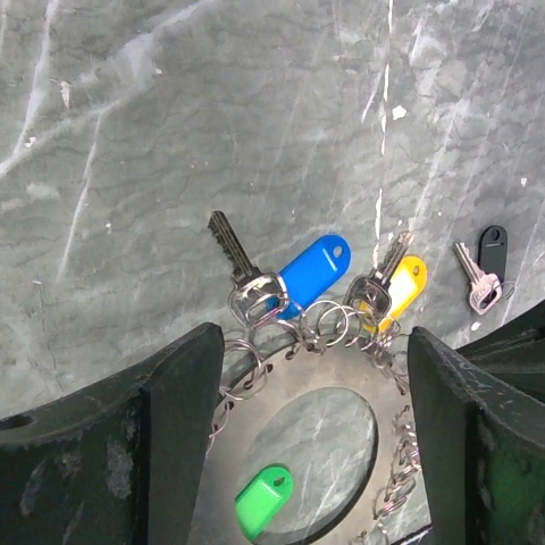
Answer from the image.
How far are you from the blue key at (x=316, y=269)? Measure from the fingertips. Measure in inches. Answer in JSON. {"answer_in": 3.1}
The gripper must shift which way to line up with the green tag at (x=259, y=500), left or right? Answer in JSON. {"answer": "left"}
